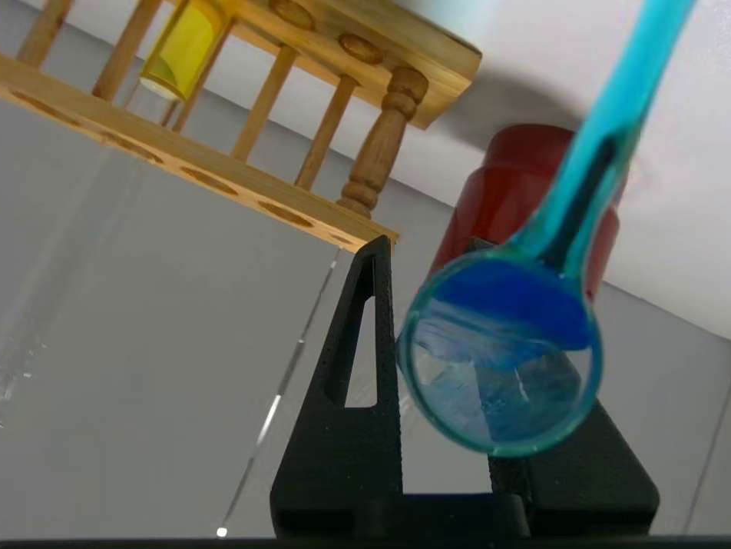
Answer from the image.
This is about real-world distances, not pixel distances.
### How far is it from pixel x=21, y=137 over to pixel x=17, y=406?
approx. 7.4 in

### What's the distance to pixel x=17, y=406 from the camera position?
approx. 14.0 in

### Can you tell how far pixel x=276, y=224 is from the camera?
approx. 15.5 in

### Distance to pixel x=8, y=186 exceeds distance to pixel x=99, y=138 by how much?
approx. 6.7 in

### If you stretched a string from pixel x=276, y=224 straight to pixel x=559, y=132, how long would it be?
approx. 9.4 in

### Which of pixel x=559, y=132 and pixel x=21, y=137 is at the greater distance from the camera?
pixel x=21, y=137

